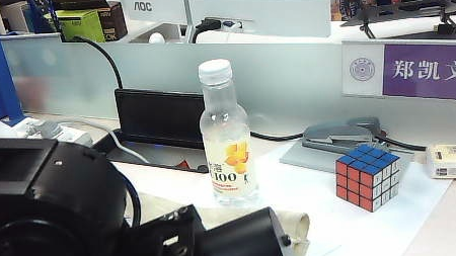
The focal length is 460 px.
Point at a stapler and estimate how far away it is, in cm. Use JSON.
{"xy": [333, 137], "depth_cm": 72.6}
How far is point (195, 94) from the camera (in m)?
0.808
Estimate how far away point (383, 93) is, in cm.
69.8
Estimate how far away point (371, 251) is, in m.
0.534
